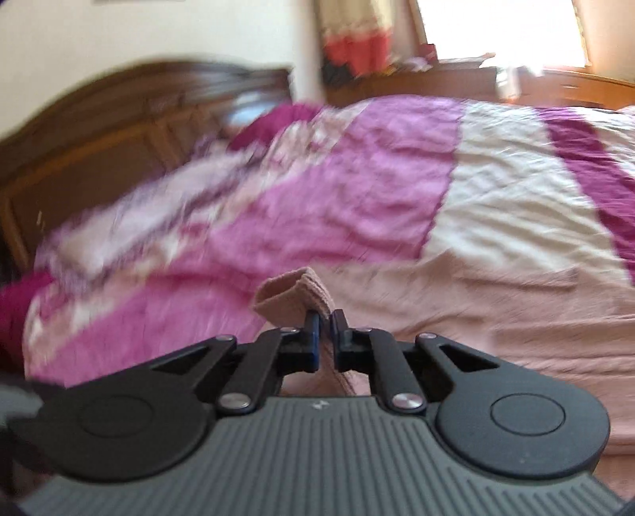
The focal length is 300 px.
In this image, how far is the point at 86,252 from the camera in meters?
0.544

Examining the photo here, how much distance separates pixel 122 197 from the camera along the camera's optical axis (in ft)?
3.068

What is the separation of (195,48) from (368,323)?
5.584ft

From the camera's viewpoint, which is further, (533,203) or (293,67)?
(293,67)

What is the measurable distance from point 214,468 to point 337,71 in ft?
8.533

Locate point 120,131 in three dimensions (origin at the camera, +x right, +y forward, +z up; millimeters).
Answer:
(-847, 951, 478)

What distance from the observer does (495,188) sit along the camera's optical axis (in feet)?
1.595

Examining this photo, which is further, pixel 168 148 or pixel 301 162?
pixel 168 148

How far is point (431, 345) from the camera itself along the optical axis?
0.081 meters

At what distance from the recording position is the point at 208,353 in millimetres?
78

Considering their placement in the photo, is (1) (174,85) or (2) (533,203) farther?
(1) (174,85)

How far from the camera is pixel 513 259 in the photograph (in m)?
0.308

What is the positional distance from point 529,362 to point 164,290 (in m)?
0.505

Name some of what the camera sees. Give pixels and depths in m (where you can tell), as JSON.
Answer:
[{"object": "dark wooden headboard", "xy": [118, 131], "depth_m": 0.946}, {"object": "bright window", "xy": [500, 31]}]

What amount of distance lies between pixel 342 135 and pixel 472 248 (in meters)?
0.791

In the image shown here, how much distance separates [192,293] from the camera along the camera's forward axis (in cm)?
41.6

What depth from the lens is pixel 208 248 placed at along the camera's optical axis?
0.529 meters

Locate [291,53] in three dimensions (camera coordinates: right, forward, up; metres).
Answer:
(-0.243, 1.903, 1.470)
